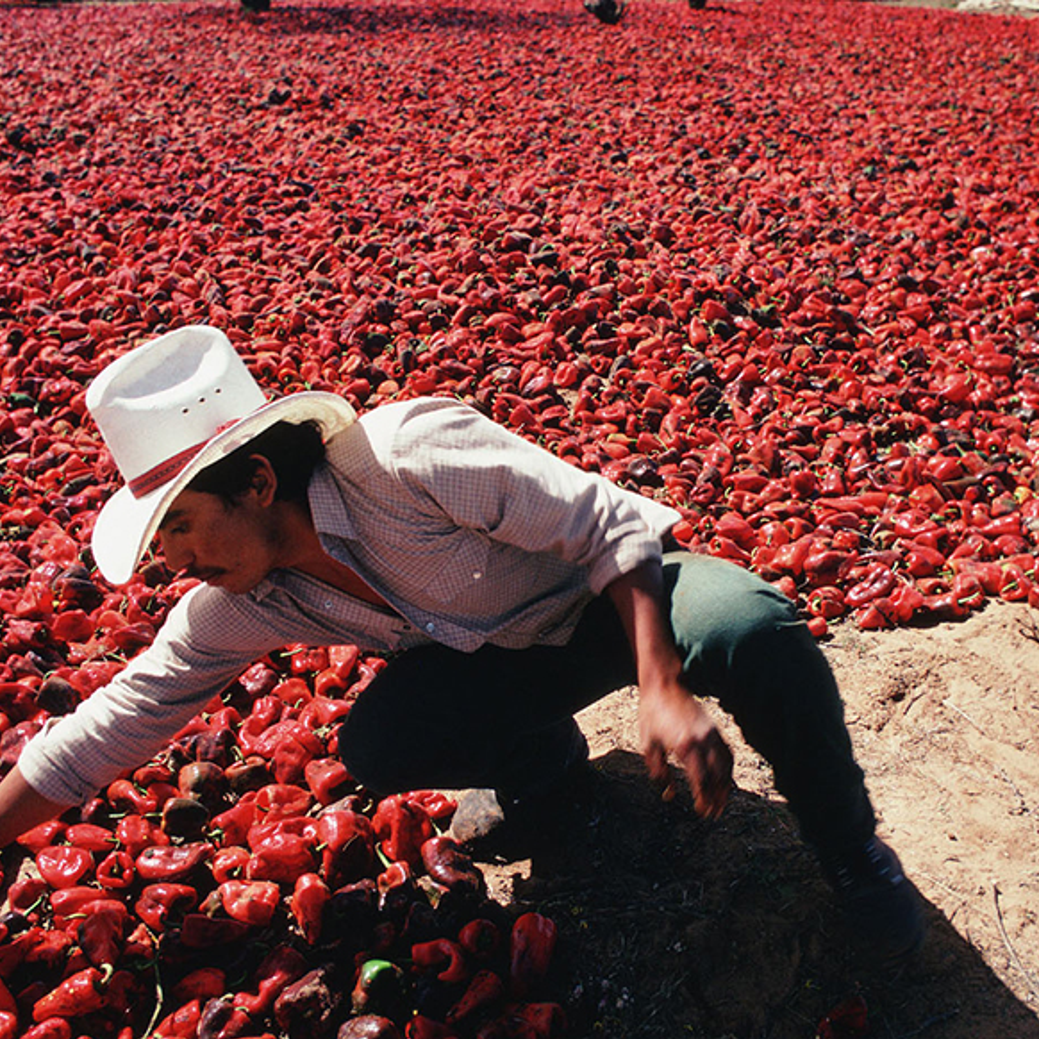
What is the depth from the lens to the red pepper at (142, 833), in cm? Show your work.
Edge pixels: (116, 830), (170, 842)
Physical span across the line of sight ≈ 15.3 cm
Span in the image = sqrt((170 - 116)^2 + (842 - 830)^2) = 55 px
Focal length ≈ 990 px
Distance = focal length * physical span / span in the image = 990 * 15.3 / 55 = 275.4 cm
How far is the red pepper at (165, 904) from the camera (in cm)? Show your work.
Edge pixels: (135, 903), (195, 903)
Physical span across the line of sight ≈ 15.5 cm
Span in the image = 195 - 135 = 60 px
Distance = focal length * physical span / span in the image = 990 * 15.5 / 60 = 255.8 cm
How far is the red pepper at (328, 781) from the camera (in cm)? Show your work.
Edge pixels: (312, 759), (334, 800)
Physical span across the line of sight ≈ 13.5 cm
Span in the image = sqrt((334 - 312)^2 + (800 - 759)^2) = 47 px
Distance = focal length * physical span / span in the image = 990 * 13.5 / 47 = 284.4 cm
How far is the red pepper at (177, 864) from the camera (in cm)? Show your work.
Edge pixels: (135, 859), (209, 855)
Physical span across the line of sight ≈ 19.7 cm
Span in the image = sqrt((209 - 135)^2 + (859 - 855)^2) = 74 px
Distance = focal length * physical span / span in the image = 990 * 19.7 / 74 = 263.6 cm
